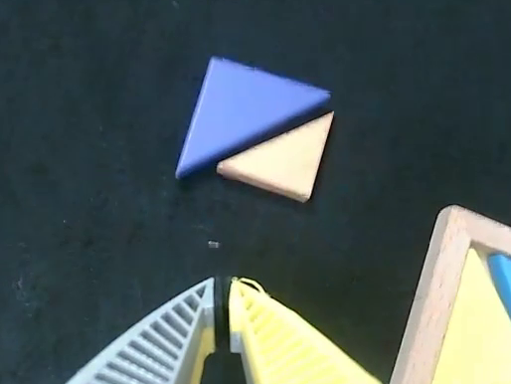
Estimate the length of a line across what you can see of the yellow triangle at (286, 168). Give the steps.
Physical span ≈ 2.5 cm
Edges: (273, 138), (301, 200)
Apparent span = sqrt((301 - 273)^2 + (200 - 138)^2) = 68 px
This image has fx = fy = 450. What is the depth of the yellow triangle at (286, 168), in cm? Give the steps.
Depth = focal length * physical span / apparent span = 450 * 2.5 / 68 = 16.5 cm
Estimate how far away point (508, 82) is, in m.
0.192
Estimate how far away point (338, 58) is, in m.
0.187
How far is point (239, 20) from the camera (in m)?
0.185
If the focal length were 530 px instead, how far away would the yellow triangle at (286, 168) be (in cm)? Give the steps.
Depth = focal length * physical span / apparent span = 530 * 2.5 / 68 = 19.5 cm
